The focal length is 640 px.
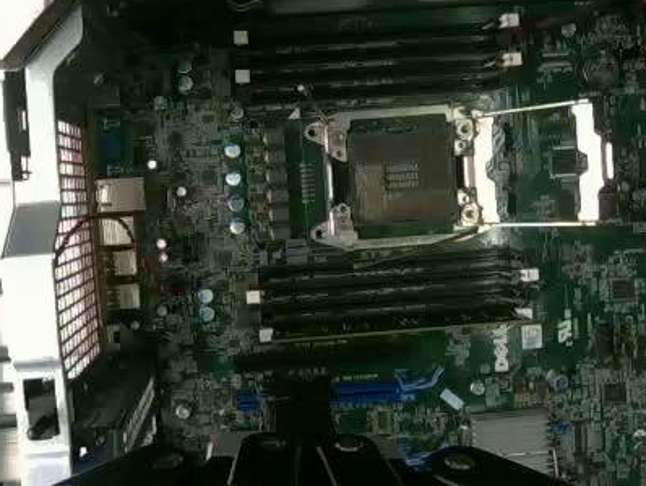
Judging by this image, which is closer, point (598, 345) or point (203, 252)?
point (203, 252)

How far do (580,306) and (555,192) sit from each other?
0.216 feet

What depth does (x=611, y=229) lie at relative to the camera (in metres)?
0.375

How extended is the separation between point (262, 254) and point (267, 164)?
49 millimetres

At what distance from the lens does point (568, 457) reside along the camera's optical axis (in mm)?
382

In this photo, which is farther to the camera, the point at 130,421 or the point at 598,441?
the point at 598,441

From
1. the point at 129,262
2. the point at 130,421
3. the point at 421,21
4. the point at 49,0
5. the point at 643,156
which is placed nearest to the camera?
the point at 49,0

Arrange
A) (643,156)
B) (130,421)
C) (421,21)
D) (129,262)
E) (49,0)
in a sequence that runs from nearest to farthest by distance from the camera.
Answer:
1. (49,0)
2. (130,421)
3. (129,262)
4. (421,21)
5. (643,156)

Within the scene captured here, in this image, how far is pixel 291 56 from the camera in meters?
0.343

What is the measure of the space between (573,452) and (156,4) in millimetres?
334

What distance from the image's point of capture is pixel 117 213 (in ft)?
1.026

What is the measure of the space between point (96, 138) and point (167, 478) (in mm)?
261

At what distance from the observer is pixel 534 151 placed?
0.366 m

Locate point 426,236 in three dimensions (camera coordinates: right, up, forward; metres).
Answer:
(0.056, 0.004, 0.361)

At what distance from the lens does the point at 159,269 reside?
0.344 meters

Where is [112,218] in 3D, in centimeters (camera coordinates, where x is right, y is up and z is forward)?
(-10.6, 1.2, 31.3)

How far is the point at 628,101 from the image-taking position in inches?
14.57

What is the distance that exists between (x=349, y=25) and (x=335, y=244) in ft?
0.396

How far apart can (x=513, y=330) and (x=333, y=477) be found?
0.946ft

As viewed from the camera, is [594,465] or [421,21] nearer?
[421,21]

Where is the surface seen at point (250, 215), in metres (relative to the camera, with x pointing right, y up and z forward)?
(-0.040, 0.015, 0.350)

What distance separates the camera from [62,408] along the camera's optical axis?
0.658 feet

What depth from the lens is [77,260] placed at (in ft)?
0.926
